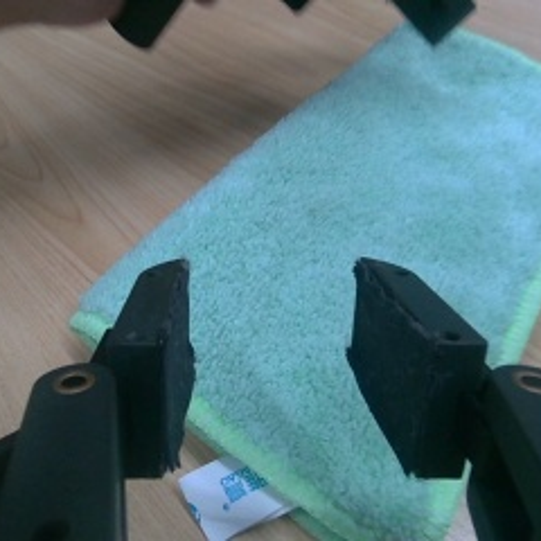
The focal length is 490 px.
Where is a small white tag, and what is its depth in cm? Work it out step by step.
Location: (233, 501)
Endpoints: (192, 515), (263, 480)
Size in the image = √((263 − 192)² + (515 − 480)²) = 79 px
Real size ≈ 2.2 cm
Distance = focal length × real size / size in the image = 490 × 2.2 / 79 = 13.6 cm
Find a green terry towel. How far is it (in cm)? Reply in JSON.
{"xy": [429, 172], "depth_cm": 21.2}
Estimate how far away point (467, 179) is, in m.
0.21
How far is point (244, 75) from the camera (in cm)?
28.4
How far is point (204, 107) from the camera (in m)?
0.27
